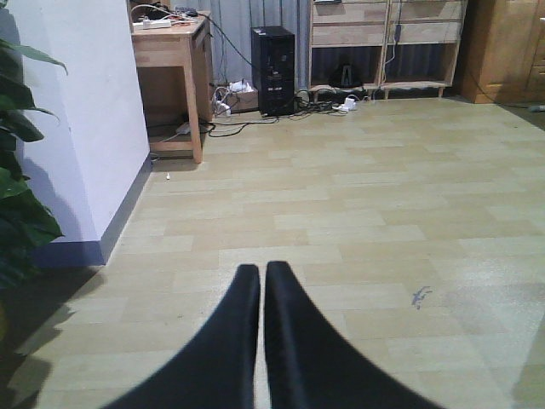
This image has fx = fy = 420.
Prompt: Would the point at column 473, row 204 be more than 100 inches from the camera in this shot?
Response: no

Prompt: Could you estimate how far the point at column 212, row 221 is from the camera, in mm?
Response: 1884

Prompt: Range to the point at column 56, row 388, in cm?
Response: 115

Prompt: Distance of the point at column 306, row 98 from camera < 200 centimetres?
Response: no

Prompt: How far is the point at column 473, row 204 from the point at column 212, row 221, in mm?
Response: 1195

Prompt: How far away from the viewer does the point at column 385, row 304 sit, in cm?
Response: 138

